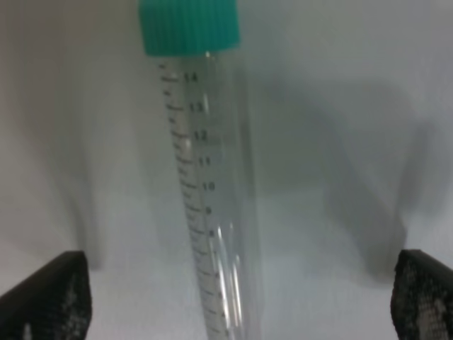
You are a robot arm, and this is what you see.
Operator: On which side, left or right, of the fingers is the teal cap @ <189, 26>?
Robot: Left.
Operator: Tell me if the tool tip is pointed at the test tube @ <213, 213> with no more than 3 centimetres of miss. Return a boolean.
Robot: True
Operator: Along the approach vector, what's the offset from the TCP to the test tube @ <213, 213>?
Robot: 0.7 centimetres.
